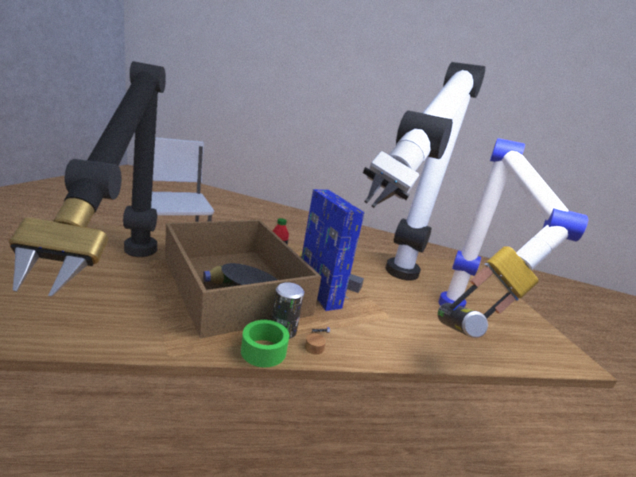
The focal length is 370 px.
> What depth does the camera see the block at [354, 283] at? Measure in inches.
44.5
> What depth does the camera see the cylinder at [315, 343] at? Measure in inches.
32.9
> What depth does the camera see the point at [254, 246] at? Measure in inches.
49.6
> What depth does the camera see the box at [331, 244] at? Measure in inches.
38.1
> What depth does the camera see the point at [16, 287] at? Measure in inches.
22.8
